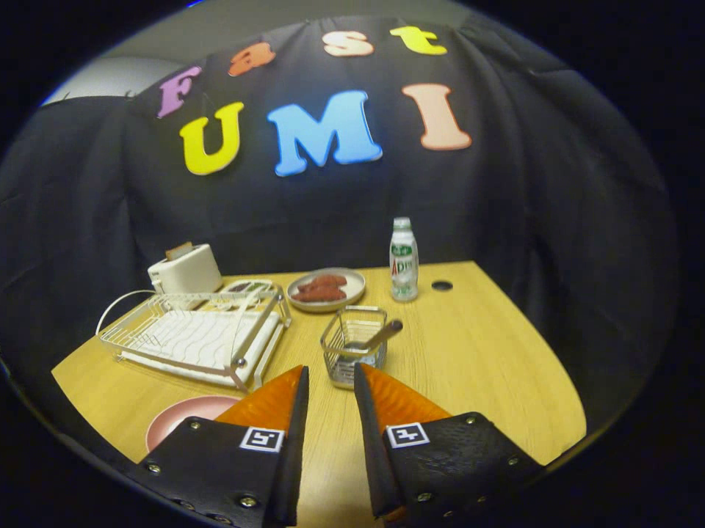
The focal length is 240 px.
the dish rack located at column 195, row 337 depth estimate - 0.41 m
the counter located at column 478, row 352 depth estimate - 0.32 m
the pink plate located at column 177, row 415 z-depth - 0.20 m
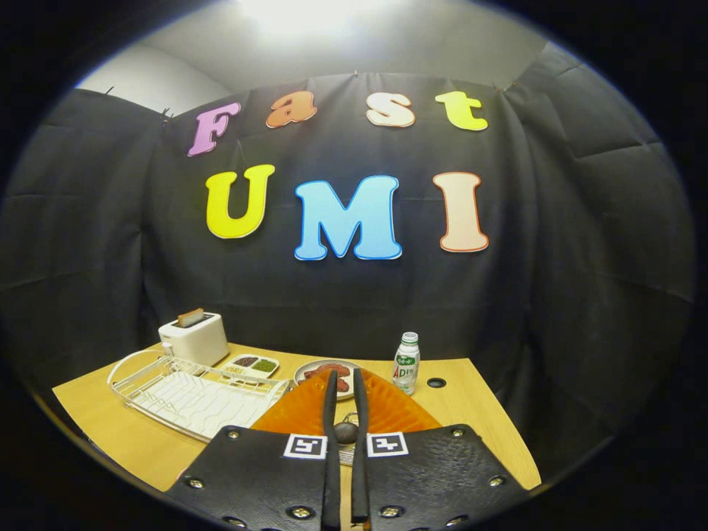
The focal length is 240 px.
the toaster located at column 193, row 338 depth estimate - 0.53 m
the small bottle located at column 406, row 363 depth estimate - 0.49 m
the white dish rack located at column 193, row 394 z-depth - 0.42 m
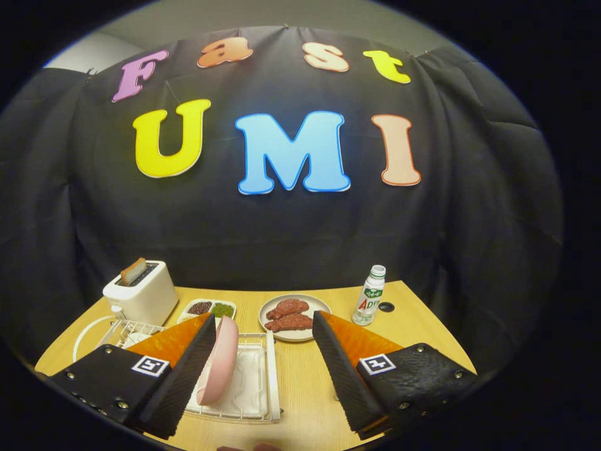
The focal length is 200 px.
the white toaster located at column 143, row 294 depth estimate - 0.35 m
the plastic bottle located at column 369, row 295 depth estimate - 0.45 m
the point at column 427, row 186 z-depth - 0.66 m
